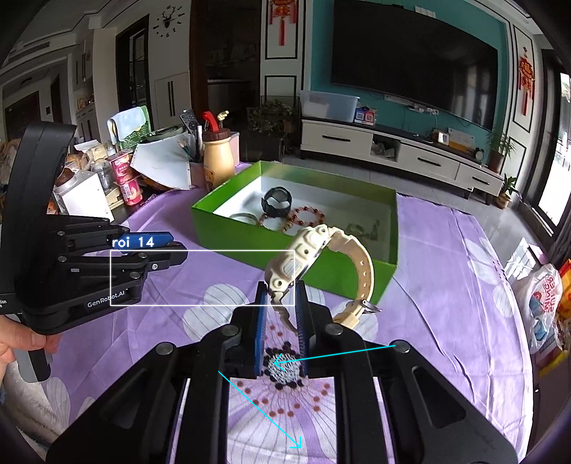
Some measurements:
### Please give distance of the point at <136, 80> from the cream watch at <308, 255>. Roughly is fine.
approximately 426 centimeters

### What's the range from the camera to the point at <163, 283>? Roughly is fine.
approximately 27 centimeters

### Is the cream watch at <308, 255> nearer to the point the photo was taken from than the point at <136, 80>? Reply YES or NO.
YES

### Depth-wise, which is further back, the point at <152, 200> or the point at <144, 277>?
the point at <152, 200>

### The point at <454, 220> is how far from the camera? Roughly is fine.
approximately 41 centimeters

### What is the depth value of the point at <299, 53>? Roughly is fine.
approximately 153 centimeters

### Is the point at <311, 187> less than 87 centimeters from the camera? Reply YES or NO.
YES

